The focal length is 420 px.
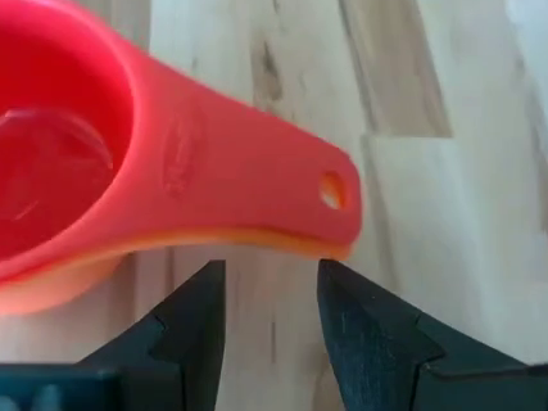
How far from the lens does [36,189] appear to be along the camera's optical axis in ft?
0.43

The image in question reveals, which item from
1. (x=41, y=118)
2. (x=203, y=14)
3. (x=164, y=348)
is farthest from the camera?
(x=203, y=14)

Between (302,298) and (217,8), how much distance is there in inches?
5.32

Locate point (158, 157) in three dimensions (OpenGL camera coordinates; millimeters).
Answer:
(-23, 10, -82)

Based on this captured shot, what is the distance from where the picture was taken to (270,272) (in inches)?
5.84

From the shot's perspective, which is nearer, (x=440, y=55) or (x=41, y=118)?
(x=41, y=118)

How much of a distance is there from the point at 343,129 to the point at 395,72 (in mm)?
44

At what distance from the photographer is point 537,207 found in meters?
0.18

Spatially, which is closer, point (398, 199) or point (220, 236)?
point (220, 236)

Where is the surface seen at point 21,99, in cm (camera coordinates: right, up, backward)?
(-8.1, 3.4, -12.6)

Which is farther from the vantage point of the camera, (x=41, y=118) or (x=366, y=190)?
(x=366, y=190)

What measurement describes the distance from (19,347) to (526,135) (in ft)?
0.73

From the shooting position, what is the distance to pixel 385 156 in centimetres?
17.8

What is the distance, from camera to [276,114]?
0.17 meters

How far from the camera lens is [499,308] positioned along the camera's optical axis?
16.2 centimetres

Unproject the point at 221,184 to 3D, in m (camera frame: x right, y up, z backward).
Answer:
(-0.012, 0.005, -0.092)

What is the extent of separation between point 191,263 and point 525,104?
174 millimetres

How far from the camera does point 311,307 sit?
0.482 ft

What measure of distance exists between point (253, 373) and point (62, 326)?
0.208 ft

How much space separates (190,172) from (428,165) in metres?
0.12

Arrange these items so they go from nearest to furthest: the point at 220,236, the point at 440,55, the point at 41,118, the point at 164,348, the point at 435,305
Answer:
the point at 164,348, the point at 220,236, the point at 41,118, the point at 435,305, the point at 440,55

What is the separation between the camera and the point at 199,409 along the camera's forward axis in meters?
0.07

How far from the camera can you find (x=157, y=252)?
0.467 ft
